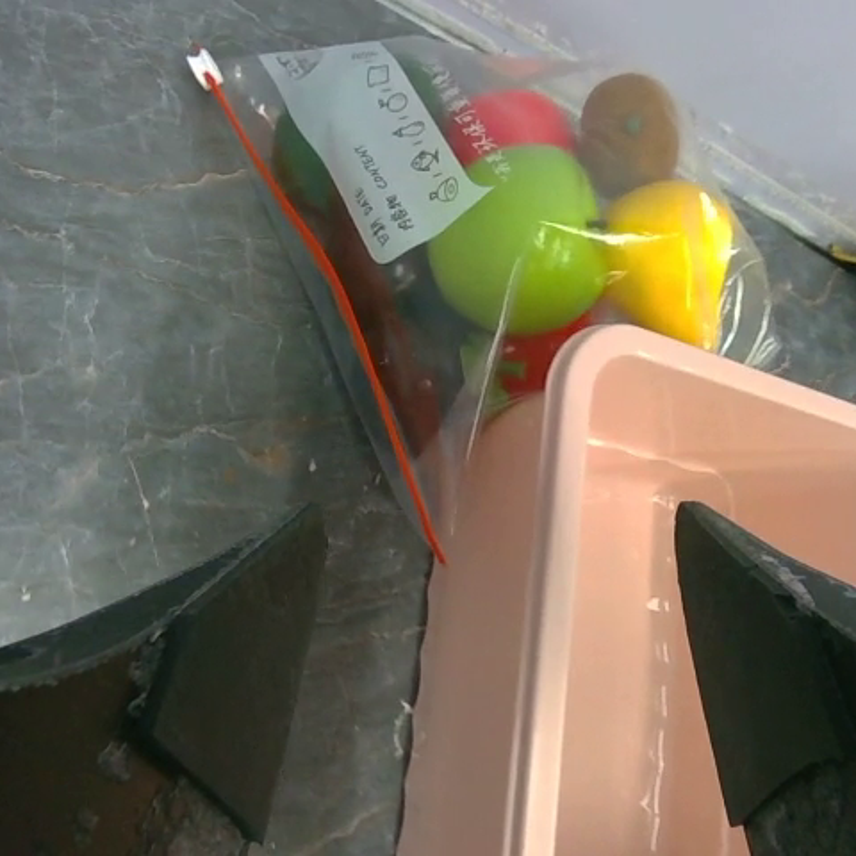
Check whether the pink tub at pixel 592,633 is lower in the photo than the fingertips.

Yes.

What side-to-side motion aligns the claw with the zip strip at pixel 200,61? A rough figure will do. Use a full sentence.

The lateral move that lines the hand up with the zip strip at pixel 200,61 is 14 centimetres to the left.

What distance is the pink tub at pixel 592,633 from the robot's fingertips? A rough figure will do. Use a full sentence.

From the end effector fingertips to the pink tub at pixel 592,633 it is 27 centimetres.

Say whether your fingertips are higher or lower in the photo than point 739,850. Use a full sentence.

The fingertips are higher in the photo.

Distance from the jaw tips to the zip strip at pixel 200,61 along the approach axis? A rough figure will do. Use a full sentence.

The approach depth from the fingertips to the zip strip at pixel 200,61 is about 26 centimetres.

